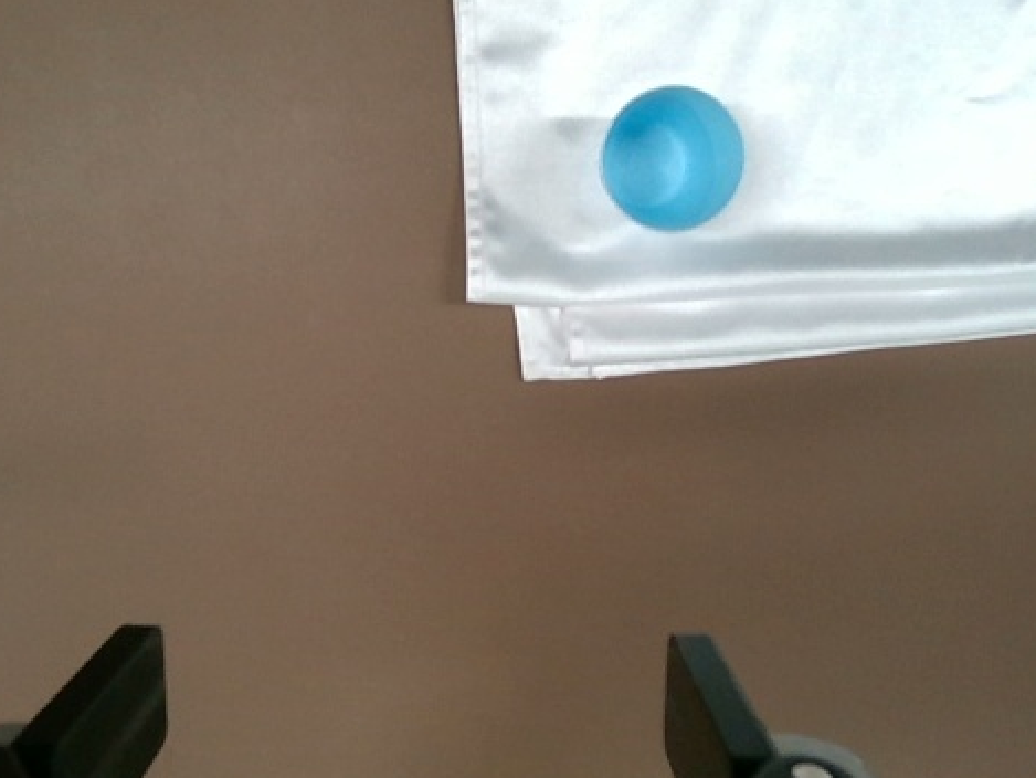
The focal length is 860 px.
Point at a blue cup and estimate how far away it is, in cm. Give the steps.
Location: (670, 155)
Edge pixels: (672, 87), (672, 230)
Span in the image = 230 - 87 = 143 px
True span ≈ 7.9 cm
Depth = focal length * true span / span in the image = 860 * 7.9 / 143 = 47.5 cm
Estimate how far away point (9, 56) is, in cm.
52.7
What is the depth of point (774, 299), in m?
0.536
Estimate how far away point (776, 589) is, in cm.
57.5
